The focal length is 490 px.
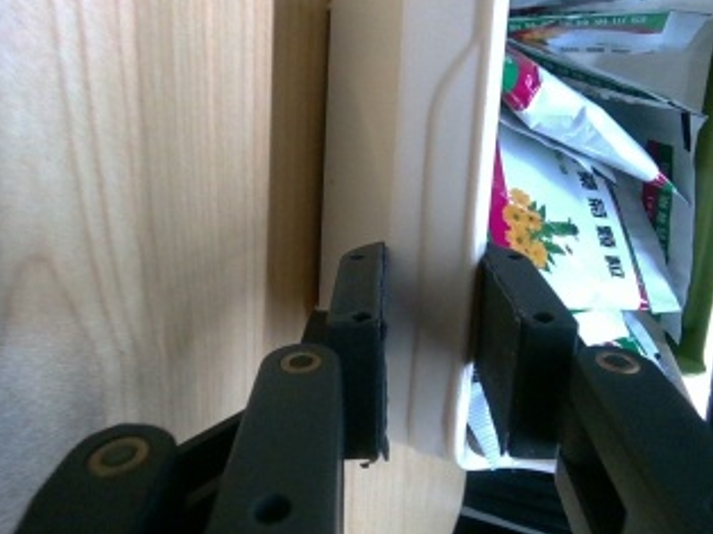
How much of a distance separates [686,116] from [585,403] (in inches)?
7.19

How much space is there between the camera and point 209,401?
0.383ft

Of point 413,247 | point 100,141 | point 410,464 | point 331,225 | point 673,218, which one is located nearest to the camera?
point 100,141

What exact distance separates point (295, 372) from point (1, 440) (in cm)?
4.5

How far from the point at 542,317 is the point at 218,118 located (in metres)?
0.08

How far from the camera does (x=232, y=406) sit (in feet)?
0.41

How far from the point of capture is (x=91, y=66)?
0.08m

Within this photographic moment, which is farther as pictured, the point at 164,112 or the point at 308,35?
the point at 308,35

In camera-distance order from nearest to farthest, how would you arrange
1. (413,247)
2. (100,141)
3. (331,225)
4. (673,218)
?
(100,141) → (413,247) → (331,225) → (673,218)

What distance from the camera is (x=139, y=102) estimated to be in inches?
3.42

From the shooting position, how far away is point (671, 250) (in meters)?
0.20

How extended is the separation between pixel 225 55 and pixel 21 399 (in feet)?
0.24

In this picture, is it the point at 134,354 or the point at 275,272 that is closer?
the point at 134,354

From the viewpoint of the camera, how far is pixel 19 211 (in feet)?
0.23

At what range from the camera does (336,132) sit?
4.91 inches

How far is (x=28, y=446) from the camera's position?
0.08 m

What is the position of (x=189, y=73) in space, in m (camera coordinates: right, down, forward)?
(-0.032, -0.037, 0.096)

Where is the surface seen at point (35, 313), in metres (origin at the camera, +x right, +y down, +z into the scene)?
(-0.048, 0.007, 0.076)

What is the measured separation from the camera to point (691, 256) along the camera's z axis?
0.629 ft

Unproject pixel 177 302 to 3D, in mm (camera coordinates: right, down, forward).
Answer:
(-36, 7, 103)

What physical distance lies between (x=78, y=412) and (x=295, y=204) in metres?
0.07

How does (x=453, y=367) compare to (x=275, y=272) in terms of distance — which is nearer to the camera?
(x=453, y=367)
